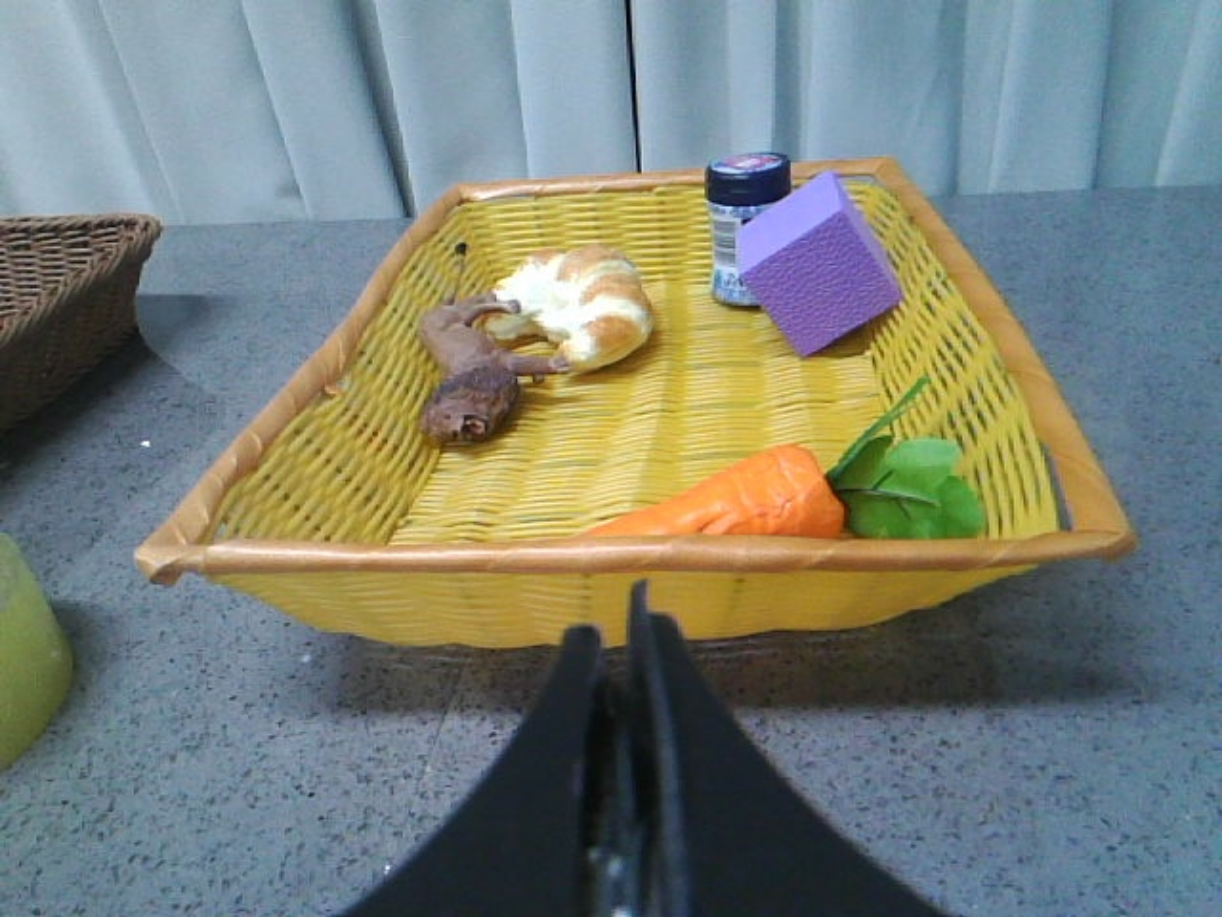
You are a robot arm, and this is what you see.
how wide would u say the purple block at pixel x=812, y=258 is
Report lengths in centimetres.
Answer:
6.3 cm.
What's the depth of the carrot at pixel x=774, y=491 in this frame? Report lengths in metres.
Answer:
0.326 m.
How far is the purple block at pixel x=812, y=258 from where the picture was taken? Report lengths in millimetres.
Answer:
460 mm.
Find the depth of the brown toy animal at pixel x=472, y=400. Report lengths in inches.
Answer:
17.3 in.
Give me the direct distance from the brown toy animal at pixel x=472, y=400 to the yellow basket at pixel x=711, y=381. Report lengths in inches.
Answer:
5.1 in.
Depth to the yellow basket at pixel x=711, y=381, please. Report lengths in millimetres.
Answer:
490 mm.
